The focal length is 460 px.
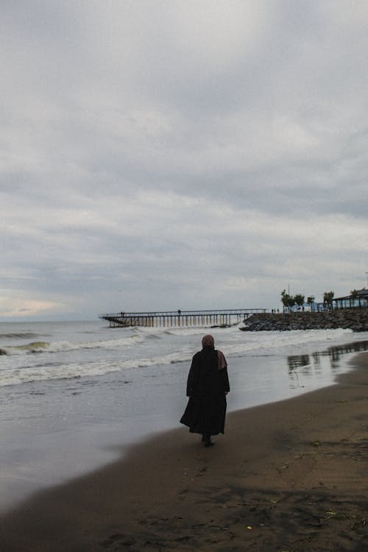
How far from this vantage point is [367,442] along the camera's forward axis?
5941 mm

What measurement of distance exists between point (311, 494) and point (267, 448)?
1800 millimetres

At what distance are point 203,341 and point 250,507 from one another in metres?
2.77

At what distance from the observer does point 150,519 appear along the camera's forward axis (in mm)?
3963

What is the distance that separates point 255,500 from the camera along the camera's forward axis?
425 centimetres

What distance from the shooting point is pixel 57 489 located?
4832mm

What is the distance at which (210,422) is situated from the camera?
251 inches

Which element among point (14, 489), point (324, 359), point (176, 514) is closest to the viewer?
point (176, 514)

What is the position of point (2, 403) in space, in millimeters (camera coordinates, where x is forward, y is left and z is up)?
(10133, 3988, -2807)

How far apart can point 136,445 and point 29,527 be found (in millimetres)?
2680

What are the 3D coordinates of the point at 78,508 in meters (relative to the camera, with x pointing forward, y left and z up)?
(4.32, 0.99, -2.18)

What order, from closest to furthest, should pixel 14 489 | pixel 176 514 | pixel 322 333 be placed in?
pixel 176 514, pixel 14 489, pixel 322 333

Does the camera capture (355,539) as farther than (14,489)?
No

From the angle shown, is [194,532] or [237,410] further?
[237,410]

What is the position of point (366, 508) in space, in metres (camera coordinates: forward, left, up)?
(3.93, -1.56, -1.98)

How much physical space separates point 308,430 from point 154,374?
8.26 meters

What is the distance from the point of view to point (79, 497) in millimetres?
4621

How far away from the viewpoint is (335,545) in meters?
3.38

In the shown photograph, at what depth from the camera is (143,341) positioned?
135 ft

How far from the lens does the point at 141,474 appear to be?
532 cm

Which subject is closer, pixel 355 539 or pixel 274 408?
pixel 355 539

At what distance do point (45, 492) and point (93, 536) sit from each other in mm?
1221

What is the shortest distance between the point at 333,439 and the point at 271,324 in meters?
61.6
